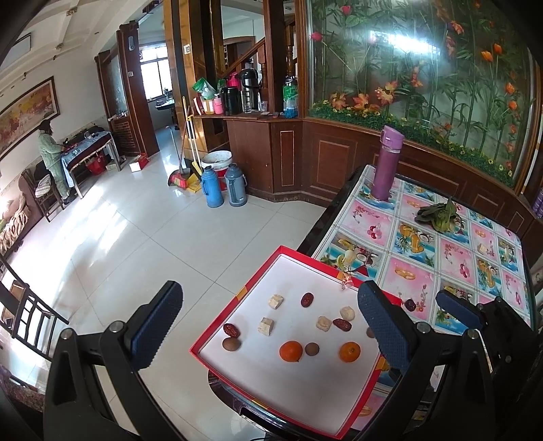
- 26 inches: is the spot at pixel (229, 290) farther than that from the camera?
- yes
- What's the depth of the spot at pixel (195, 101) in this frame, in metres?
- approx. 1.572 metres
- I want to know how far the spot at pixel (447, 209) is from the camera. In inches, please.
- approx. 16.3 inches
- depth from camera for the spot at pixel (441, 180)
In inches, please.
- approx. 40.7 inches
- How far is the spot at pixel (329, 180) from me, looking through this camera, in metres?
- approx. 1.578 metres
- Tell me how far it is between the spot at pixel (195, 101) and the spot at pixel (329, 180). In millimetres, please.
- approx. 1375 millimetres
